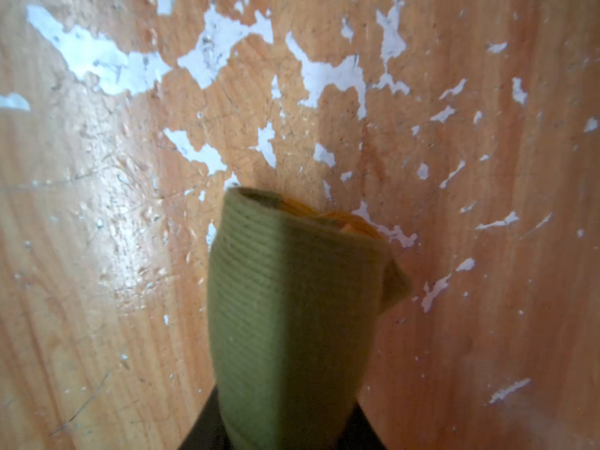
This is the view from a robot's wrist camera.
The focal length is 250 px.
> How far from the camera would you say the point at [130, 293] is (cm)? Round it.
9 centimeters
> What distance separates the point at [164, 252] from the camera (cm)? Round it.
9 centimeters
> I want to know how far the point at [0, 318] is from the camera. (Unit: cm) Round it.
8 centimeters
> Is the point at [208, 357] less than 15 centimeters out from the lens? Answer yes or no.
Yes
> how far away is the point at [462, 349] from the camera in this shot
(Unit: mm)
142 millimeters
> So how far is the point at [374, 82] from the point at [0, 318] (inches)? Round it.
6 inches
